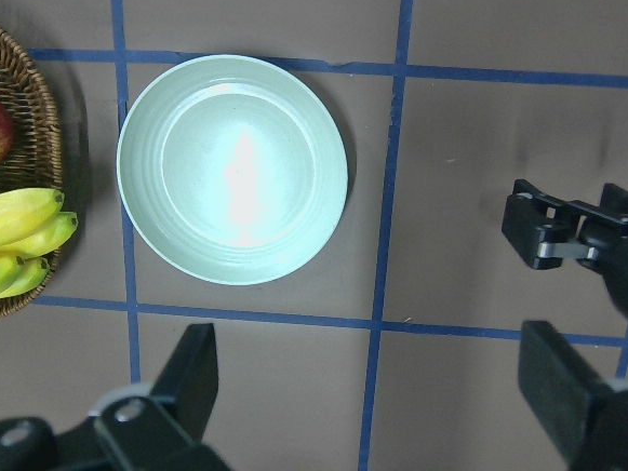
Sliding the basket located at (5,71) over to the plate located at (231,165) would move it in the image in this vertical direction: down.
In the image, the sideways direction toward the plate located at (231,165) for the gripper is left.
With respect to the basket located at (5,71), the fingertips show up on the right side of the frame.
